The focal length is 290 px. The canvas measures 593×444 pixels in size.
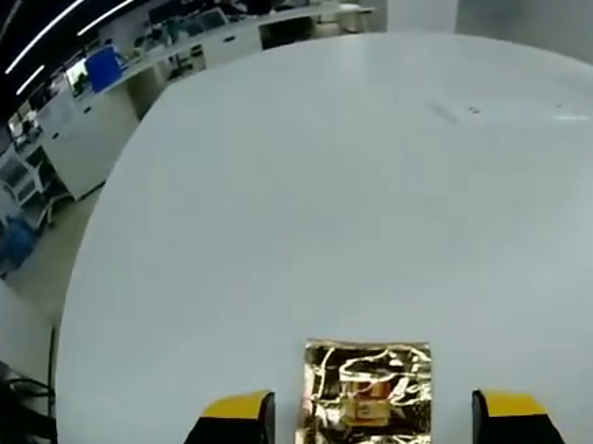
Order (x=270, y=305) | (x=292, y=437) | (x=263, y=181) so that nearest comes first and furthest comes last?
(x=292, y=437)
(x=270, y=305)
(x=263, y=181)

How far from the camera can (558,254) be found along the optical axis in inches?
5.35

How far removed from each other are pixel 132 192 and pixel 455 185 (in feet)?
1.088

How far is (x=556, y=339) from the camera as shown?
0.101 m

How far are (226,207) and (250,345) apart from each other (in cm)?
11.9

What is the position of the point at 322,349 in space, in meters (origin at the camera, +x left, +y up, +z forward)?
(-0.012, -0.064, 0.136)

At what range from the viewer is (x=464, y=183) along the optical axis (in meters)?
0.197

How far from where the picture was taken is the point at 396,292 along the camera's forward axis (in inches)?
5.86

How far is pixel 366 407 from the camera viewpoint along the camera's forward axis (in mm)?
111

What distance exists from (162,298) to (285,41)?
10.035 feet

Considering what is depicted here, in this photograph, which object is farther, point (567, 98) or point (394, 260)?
point (567, 98)

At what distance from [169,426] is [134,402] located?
34mm

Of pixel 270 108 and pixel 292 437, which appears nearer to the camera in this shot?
pixel 292 437

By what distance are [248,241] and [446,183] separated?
154 millimetres

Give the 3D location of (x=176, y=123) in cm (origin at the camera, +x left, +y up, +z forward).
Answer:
(19.8, 16.2, 41.8)

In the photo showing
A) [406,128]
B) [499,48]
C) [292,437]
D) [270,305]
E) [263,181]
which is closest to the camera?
[292,437]

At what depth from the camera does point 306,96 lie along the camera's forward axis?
1.200ft

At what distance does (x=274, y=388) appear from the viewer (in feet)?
0.418

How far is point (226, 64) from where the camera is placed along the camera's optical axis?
2.170ft

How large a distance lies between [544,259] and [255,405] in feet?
0.623

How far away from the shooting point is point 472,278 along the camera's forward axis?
0.142 metres

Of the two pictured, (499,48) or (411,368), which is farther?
(499,48)

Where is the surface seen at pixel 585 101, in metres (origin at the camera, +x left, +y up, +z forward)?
(-0.543, 0.292, 0.323)
